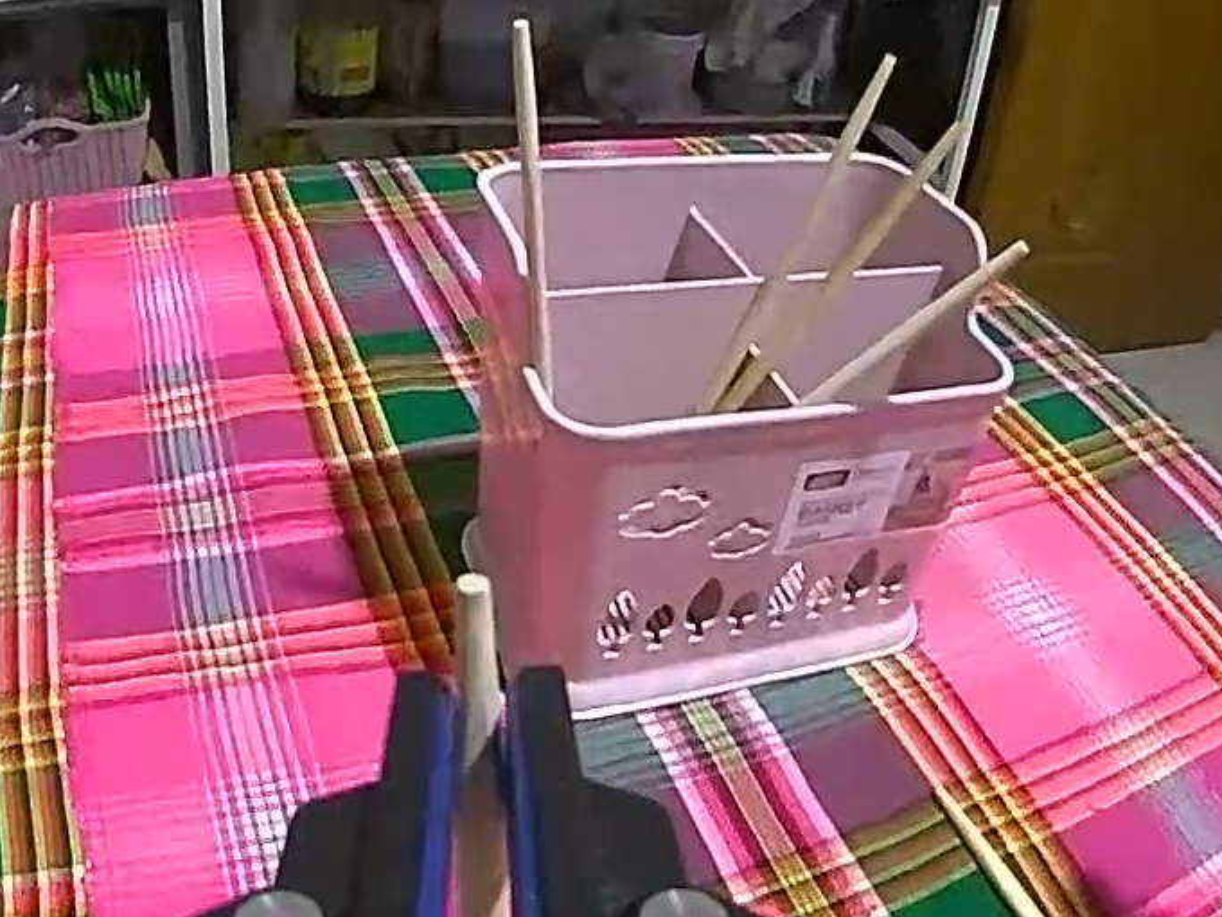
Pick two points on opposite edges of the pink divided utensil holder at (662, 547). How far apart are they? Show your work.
Physical span ≈ 17.0 cm
Opposite edges: (737, 156), (742, 684)
Span in pixels = √((742 − 737)² + (684 − 156)²) = 528 px
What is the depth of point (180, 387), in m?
0.462
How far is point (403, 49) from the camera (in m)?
1.514
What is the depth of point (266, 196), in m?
0.611
